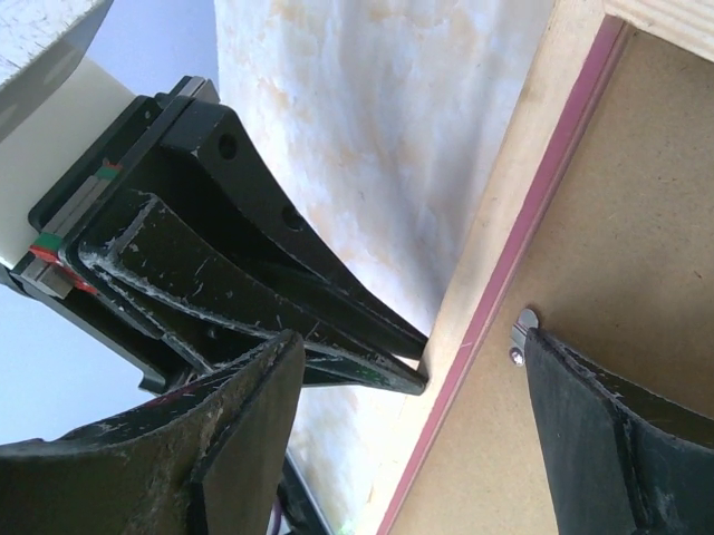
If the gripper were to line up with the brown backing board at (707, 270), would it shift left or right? Hmm, right.
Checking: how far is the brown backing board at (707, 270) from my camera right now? Roughly 0.105 metres from the viewpoint.
